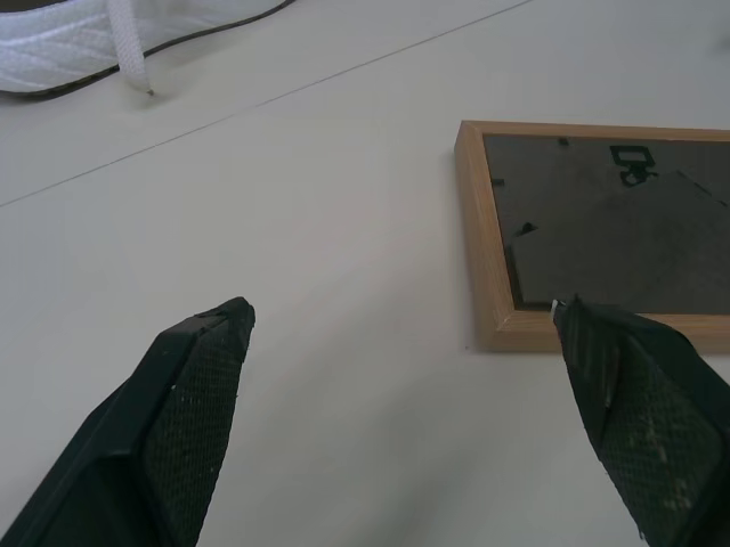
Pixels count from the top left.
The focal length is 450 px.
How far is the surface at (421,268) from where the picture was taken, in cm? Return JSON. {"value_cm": 20}
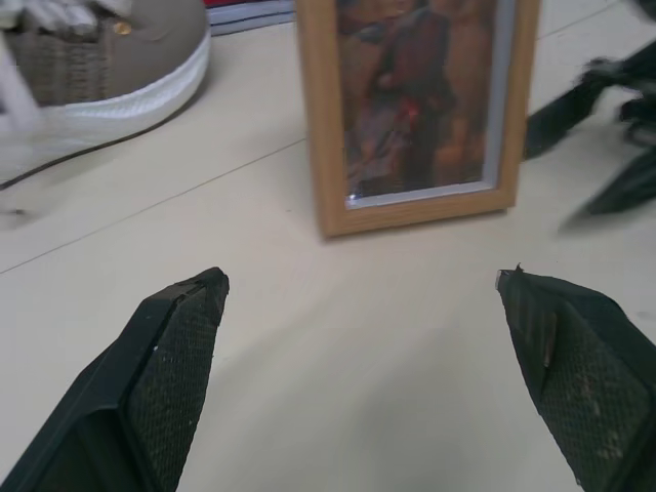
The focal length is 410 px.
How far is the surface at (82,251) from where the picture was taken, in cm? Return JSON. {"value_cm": 24}
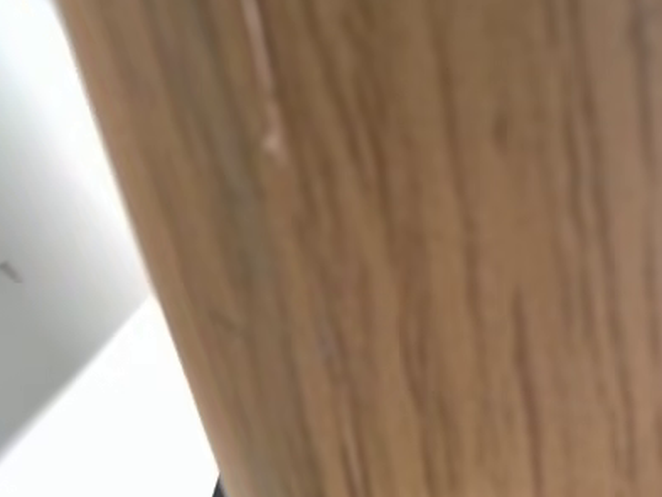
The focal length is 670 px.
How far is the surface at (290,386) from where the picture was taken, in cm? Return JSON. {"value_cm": 6}
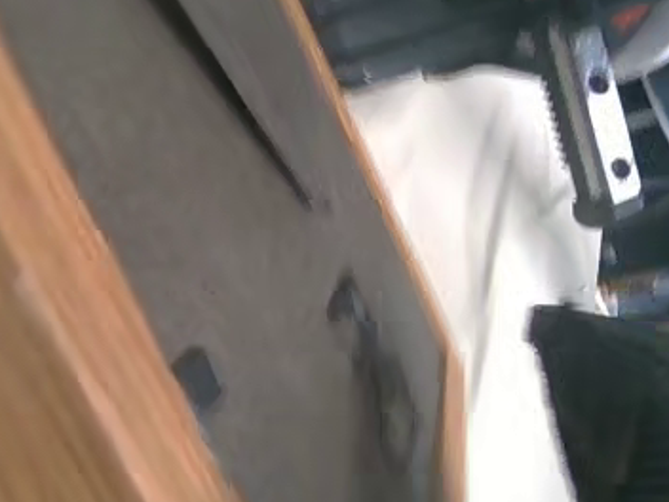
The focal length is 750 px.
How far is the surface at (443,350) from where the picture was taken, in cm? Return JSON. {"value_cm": 18}
